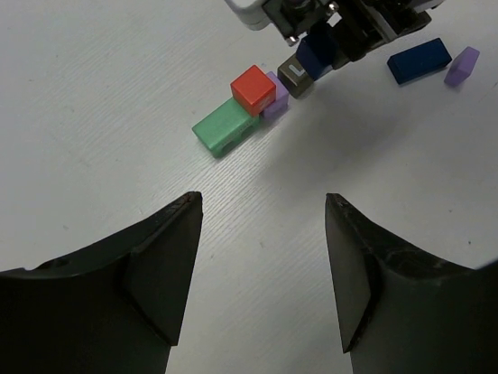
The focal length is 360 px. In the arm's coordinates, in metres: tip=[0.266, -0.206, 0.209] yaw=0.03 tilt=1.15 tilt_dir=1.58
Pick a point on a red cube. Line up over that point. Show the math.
Red cube: at (252, 88)
Where the gripper would land: (261, 233)
Offset right in the picture ≈ -0.009 m
Offset up in the picture ≈ 0.120 m
Picture right, in the arm's axes = (cos(yaw), sin(yaw)) = (cos(0.03), sin(0.03)) = (1.000, 0.030)
Picture up, in the arm's axes = (-sin(yaw), cos(yaw)) = (-0.030, 1.000)
Move = offset right × picture right + offset up × picture up = -0.009 × (1.000, 0.030) + 0.120 × (-0.030, 1.000) = (-0.013, 0.120) m
New position = tip + move = (0.266, -0.206) + (-0.013, 0.120) = (0.253, -0.086) m
Length of the move = √((-0.013)² + 0.120²) = 0.121 m
Lined up before moving (within 0.02 m)? 0.121 ≥ 0.02, so no
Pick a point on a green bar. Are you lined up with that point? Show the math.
Green bar: at (228, 125)
Where the gripper would land: (261, 233)
Offset right in the picture ≈ -0.032 m
Offset up in the picture ≈ 0.099 m
Picture right, in the arm's axes = (cos(yaw), sin(yaw)) = (cos(0.03), sin(0.03)) = (1.000, 0.030)
Picture up, in the arm's axes = (-sin(yaw), cos(yaw)) = (-0.030, 1.000)
Move = offset right × picture right + offset up × picture up = -0.032 × (1.000, 0.030) + 0.099 × (-0.030, 1.000) = (-0.035, 0.098) m
New position = tip + move = (0.266, -0.206) + (-0.035, 0.098) = (0.231, -0.108) m
Length of the move = √((-0.035)² + 0.098²) = 0.104 m
Lined up (within 0.02 m)? 0.104 ≥ 0.02, so no
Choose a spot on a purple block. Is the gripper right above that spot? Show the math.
Purple block: at (463, 66)
Where the gripper would land: (261, 233)
Offset right in the picture ≈ 0.201 m
Offset up in the picture ≈ 0.161 m
Picture right, in the arm's axes = (cos(yaw), sin(yaw)) = (cos(0.03), sin(0.03)) = (1.000, 0.030)
Picture up, in the arm's axes = (-sin(yaw), cos(yaw)) = (-0.030, 1.000)
Move = offset right × picture right + offset up × picture up = 0.201 × (1.000, 0.030) + 0.161 × (-0.030, 1.000) = (0.196, 0.167) m
New position = tip + move = (0.266, -0.206) + (0.196, 0.167) = (0.462, -0.039) m
Length of the move = √(0.196² + 0.167²) = 0.257 m
Lined up (within 0.02 m)? 0.257 ≥ 0.02, so no
